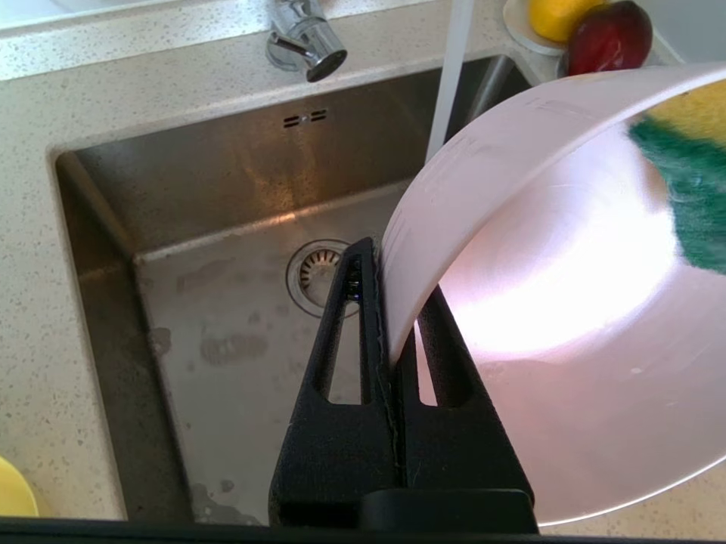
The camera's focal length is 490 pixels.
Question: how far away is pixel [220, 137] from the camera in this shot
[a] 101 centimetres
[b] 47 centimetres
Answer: [b]

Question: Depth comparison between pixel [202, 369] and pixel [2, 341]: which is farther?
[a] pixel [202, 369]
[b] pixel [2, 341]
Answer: [a]

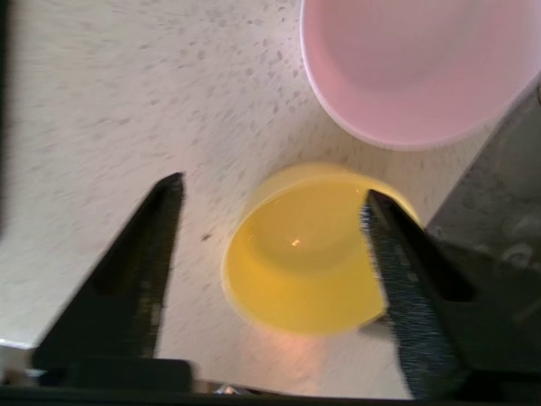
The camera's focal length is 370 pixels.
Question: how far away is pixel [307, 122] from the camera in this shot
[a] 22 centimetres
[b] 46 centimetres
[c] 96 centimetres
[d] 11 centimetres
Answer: [a]

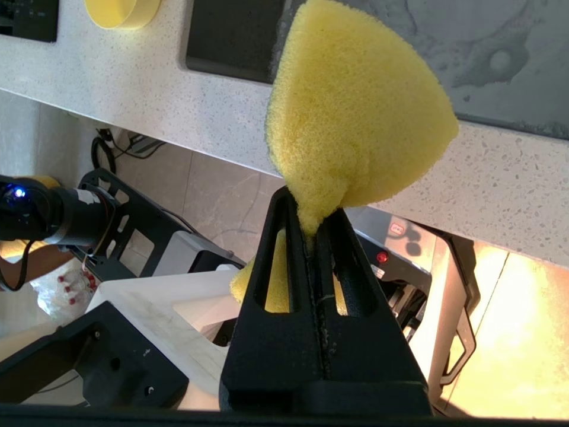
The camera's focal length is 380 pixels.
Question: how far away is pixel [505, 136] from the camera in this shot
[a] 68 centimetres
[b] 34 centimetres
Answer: [b]

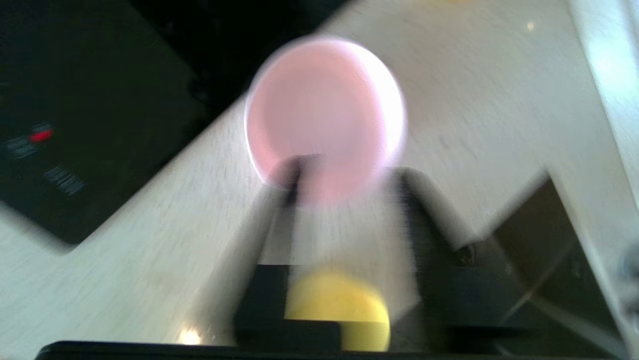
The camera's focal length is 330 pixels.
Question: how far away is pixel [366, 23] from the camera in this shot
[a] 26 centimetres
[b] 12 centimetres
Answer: [a]

